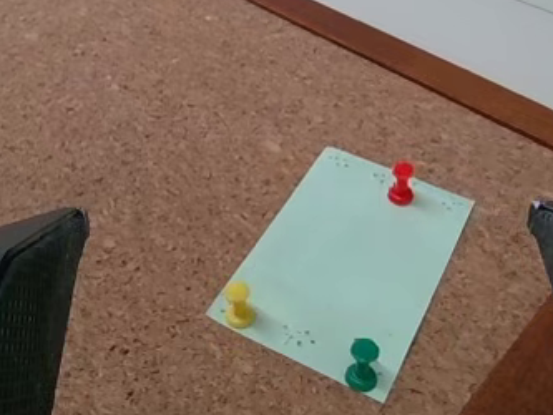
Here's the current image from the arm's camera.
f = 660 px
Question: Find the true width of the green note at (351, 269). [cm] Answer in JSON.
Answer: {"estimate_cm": 5.0}

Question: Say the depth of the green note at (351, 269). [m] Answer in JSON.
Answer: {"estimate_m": 0.182}

